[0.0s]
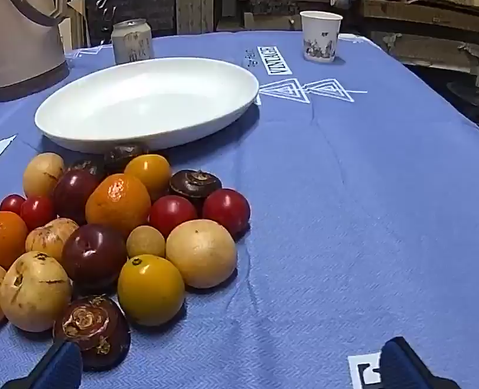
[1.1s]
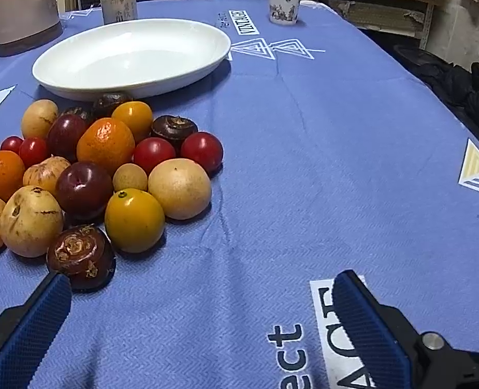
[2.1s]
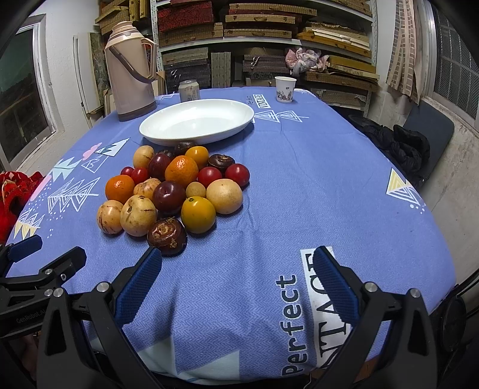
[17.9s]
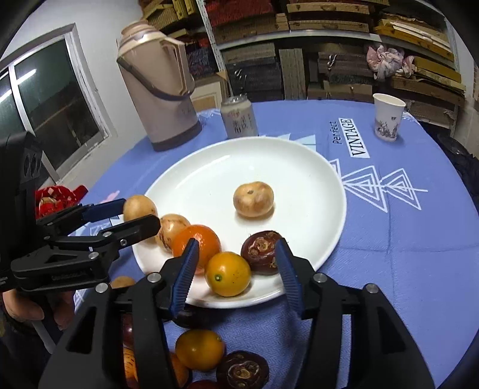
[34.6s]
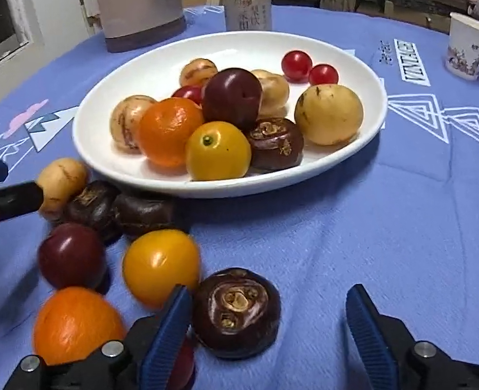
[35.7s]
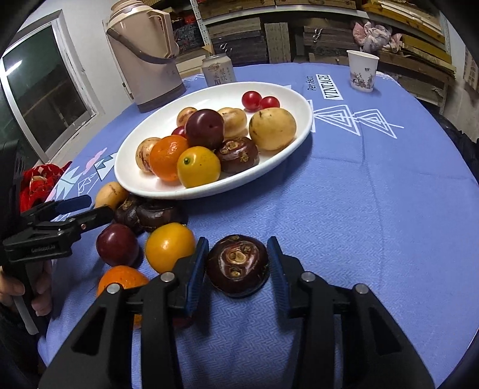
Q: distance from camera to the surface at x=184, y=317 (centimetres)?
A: It's 6.1 cm away.
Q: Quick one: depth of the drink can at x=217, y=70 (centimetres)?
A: 30.6 cm.
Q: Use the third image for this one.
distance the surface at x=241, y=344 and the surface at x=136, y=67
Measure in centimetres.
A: About 70.8 cm apart.
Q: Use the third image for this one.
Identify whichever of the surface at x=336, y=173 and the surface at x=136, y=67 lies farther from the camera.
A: The surface at x=136, y=67 is the farther one.
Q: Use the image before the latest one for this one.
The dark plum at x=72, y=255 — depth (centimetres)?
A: Its depth is about 13.2 cm.
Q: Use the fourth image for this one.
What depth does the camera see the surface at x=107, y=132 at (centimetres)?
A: Roughly 113.6 cm from the viewpoint.
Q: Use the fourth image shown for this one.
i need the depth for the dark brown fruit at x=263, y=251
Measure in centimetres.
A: Maybe 14.9 cm.
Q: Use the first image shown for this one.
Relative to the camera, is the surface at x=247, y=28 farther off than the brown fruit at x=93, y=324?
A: Yes
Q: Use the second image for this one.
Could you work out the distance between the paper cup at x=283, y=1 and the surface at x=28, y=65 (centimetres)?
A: Looks like 47.3 cm.
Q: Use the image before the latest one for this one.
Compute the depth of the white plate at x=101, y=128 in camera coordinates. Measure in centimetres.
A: About 23.0 cm from the camera.
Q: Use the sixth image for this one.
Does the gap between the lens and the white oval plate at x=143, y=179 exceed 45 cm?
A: No
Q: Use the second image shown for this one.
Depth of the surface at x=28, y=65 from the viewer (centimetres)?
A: The surface at x=28, y=65 sits about 41.3 cm away.
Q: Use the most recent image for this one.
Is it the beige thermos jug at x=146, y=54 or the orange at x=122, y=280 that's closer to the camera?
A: It looks like the orange is nearer.
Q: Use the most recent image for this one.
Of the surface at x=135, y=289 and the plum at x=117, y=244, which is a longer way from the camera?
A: I'd go with the plum at x=117, y=244.
